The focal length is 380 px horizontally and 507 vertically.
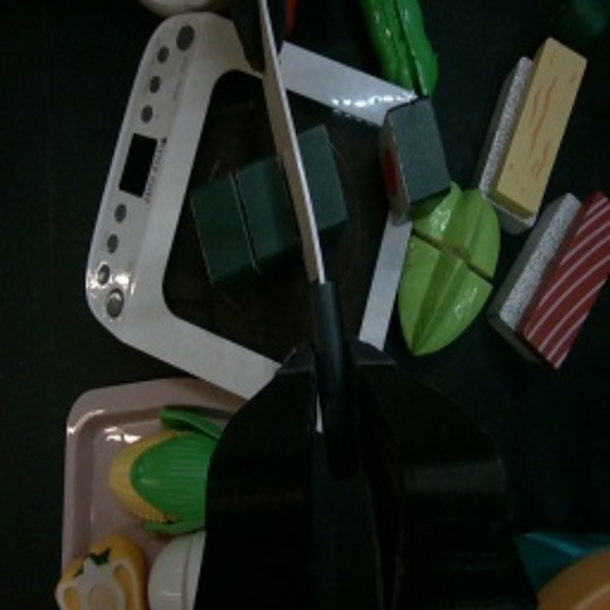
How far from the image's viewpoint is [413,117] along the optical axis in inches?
8.31

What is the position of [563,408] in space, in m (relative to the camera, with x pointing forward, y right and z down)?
(0.259, 0.181, 0.054)

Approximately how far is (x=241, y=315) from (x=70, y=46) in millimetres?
217

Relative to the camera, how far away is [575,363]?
26.1cm

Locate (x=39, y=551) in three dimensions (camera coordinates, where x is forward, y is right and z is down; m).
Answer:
(0.255, -0.183, 0.127)

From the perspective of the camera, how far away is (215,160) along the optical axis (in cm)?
25.0

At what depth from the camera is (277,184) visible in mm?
202

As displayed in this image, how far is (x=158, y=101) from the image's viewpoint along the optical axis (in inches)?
9.74

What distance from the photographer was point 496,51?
27.7 centimetres

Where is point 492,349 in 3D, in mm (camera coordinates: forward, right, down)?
(264, 133, 23)

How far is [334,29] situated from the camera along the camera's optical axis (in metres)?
0.277

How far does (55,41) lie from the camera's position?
28.9 cm

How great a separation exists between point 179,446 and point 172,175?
129mm

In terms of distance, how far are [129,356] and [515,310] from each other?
26.6 centimetres

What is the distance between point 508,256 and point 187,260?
0.223m

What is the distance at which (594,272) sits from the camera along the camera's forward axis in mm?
236

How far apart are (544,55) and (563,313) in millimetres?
128

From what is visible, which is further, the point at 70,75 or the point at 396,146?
the point at 70,75

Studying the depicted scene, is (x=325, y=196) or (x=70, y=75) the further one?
(x=70, y=75)

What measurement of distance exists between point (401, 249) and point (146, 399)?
185 millimetres
